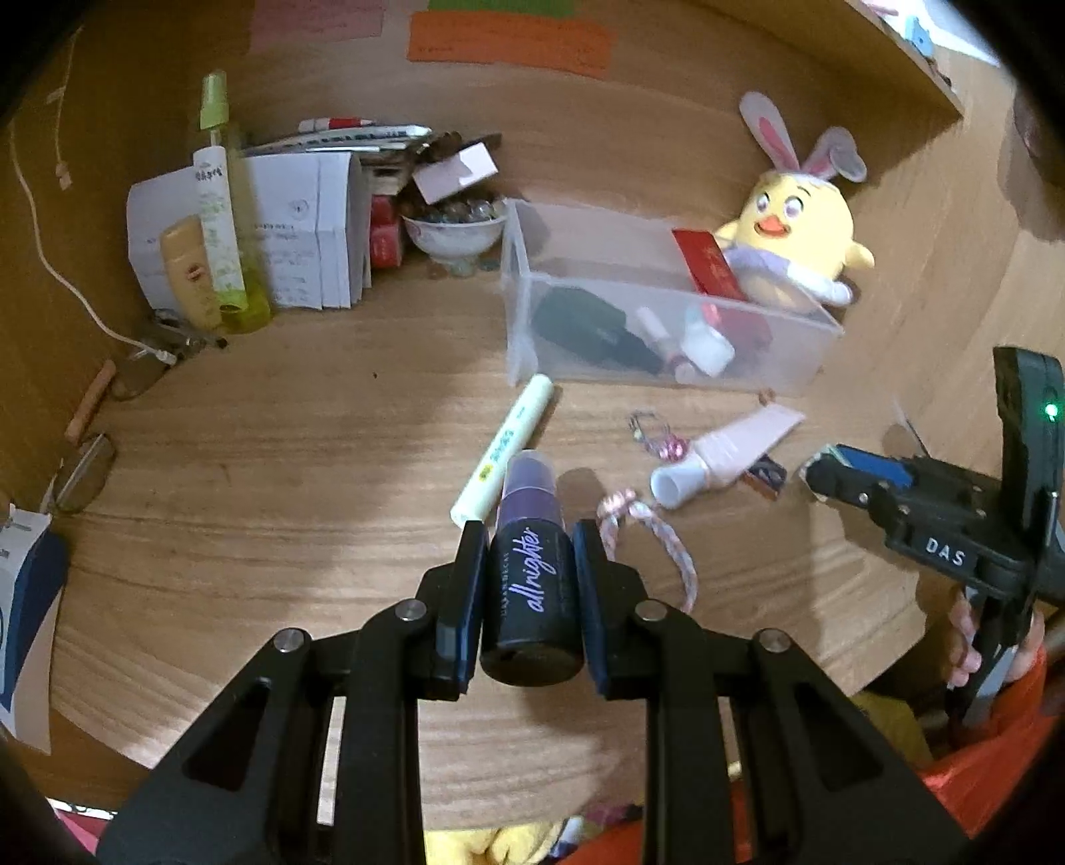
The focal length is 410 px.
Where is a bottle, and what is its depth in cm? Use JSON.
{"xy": [530, 638], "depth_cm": 7.5}
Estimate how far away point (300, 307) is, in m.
0.300
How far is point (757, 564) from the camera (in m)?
0.184
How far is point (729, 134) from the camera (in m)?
0.358
